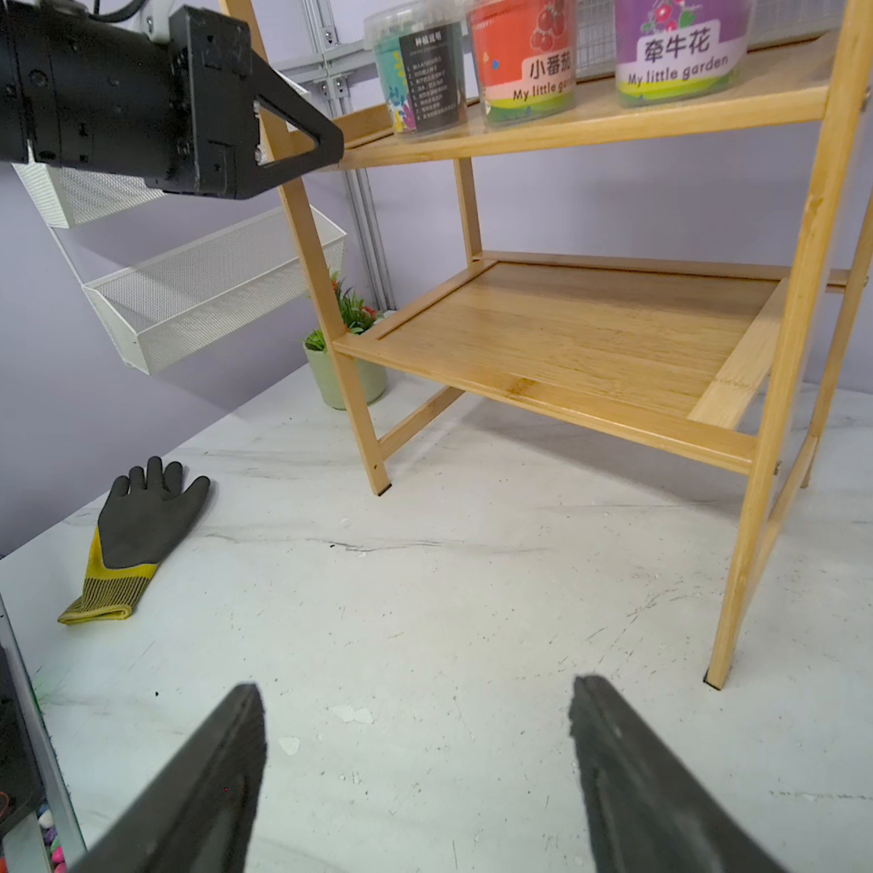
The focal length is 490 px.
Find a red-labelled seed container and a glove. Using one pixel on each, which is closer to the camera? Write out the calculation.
Red-labelled seed container: at (521, 31), depth ≈ 25.0 cm
Glove: at (148, 516), depth ≈ 57.4 cm
Comparison: 25.0 < 57.4
Answer: red-labelled seed container
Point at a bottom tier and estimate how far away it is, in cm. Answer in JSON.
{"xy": [634, 353], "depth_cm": 33.4}
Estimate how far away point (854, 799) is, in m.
0.267
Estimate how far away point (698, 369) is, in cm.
30.4
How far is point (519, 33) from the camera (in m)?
0.251
